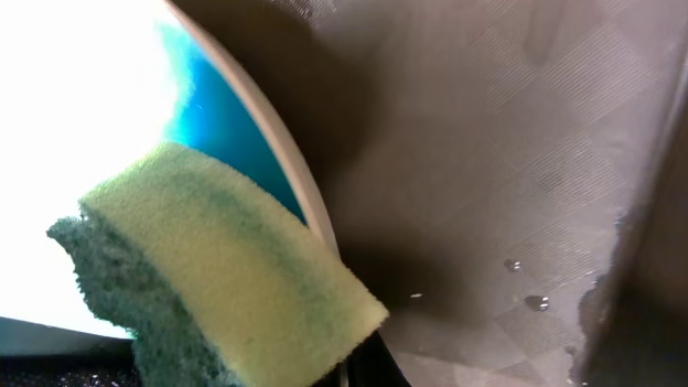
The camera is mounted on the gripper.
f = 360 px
Please report the distance between the lens and the spot at pixel [479, 190].
[A] 16.3cm [B] 7.7cm

[B]

What's the camera's distance to the spot at pixel [304, 27]?
[A] 17.0cm [B] 11.7cm [C] 8.1cm [D] 24.6cm

[C]

How far is the spot at pixel [391, 186] from where the picture was taken?
[A] 8.4cm [B] 4.0cm [C] 17.8cm

[A]

depth from camera for the spot at pixel [337, 282]
[A] 7.0cm [B] 18.4cm [C] 29.7cm [D] 11.4cm

[A]

How far into the scene is the spot at pixel [106, 47], counting from the camera?
[A] 6.7cm [B] 23.9cm [C] 10.2cm [D] 15.6cm

[C]

Estimate the true distance between the spot at pixel [379, 160] and the spot at pixel [670, 174].
[A] 1.7cm [B] 5.4cm [C] 3.1cm

[B]

Straight-line distance, the spot at pixel [479, 190] to the spot at pixel [304, 27]?
[A] 5.3cm [B] 1.6cm [C] 0.9cm [D] 2.9cm

[A]

